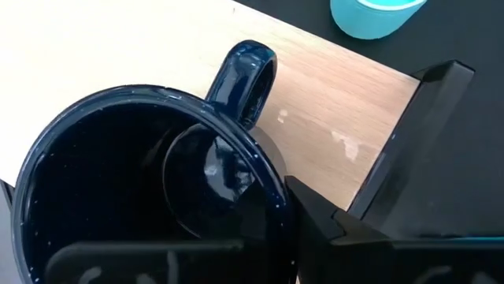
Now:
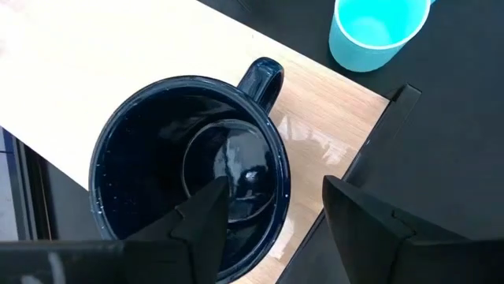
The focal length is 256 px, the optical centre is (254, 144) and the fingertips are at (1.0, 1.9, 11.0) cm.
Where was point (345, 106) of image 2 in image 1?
[360, 93]
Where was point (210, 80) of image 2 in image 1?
[165, 91]
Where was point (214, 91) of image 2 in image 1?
[170, 107]
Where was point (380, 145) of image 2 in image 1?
[416, 142]
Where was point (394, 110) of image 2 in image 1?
[434, 96]
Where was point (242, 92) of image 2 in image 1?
[212, 106]
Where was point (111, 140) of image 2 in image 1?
[34, 189]
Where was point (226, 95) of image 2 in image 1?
[189, 113]
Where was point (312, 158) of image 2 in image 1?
[322, 162]
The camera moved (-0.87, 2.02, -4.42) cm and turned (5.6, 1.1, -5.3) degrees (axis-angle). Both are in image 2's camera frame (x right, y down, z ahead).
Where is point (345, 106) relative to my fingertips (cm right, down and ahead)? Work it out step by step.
Match in image 1: (360, 93)
Lens distortion: small
With the camera's turn undone = (360, 93) rotated by (-5.6, -1.1, 5.3) degrees = (356, 128)
Shift in y = 128 - 106 = 22 px
Pixels from centre = 128 - 144 = -16 px
Depth = (focal length * move down - pixels from centre * move ahead) / shift = (256 * 2.02 - (-16) * (-4.42)) / 22 = (517.12 - 70.72) / 22 = 446.4 / 22 = 20.3 cm
Right of the camera = (x - centre x) * depth / focal length = (345 - 254) * 20.3 / 256 = 7.2 cm
Down from the camera = (y - centre y) * depth / focal length = (106 - 144) * 20.3 / 256 = -3.0 cm
From the fingertips = (right, down, depth) - fingertips = (7.2, -3.0, 20.3) - (1.0, 1.9, 11.0) = (6.2, -4.9, 9.3) cm
Would closing now pinch that exact spot? no
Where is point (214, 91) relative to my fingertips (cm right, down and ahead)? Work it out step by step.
Match in image 1: (170, 107)
Lens distortion: small
With the camera's turn undone = (170, 107) rotated by (-5.6, -1.1, 5.3) degrees = (168, 124)
Shift in x = 168 - 214 = -46 px
Pixels from centre = 168 - 254 = -86 px
Depth = (focal length * move right - pixels from centre * move ahead) / shift = (256 * (-0.87) - (-86) * (-4.42)) / (-46) = (-222.72 - 380.12) / (-46) = -602.84 / (-46) = 13.1 cm
Right of the camera = (x - centre x) * depth / focal length = (214 - 254) * 13.1 / 256 = -2.0 cm
Down from the camera = (y - centre y) * depth / focal length = (91 - 144) * 13.1 / 256 = -2.7 cm
From the fingertips = (right, down, depth) - fingertips = (-2.0, -2.7, 13.1) - (1.0, 1.9, 11.0) = (-3.0, -4.6, 2.1) cm
Would closing now pinch that exact spot? no
